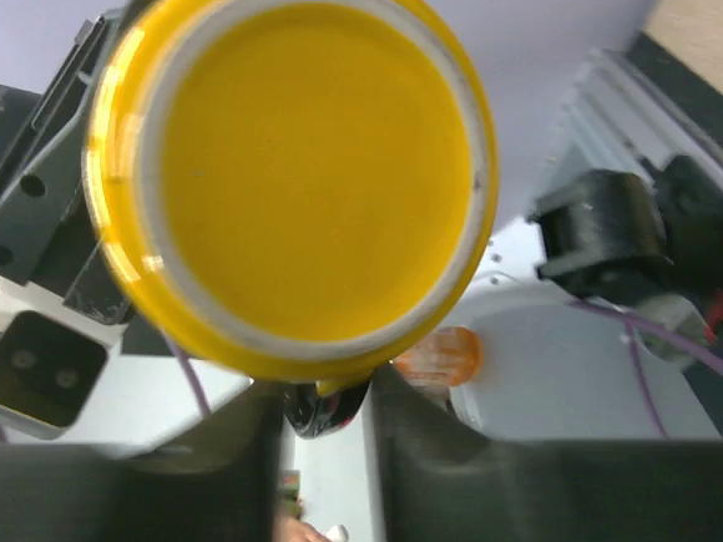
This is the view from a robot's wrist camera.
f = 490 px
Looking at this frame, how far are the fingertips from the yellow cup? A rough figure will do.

about 3 inches

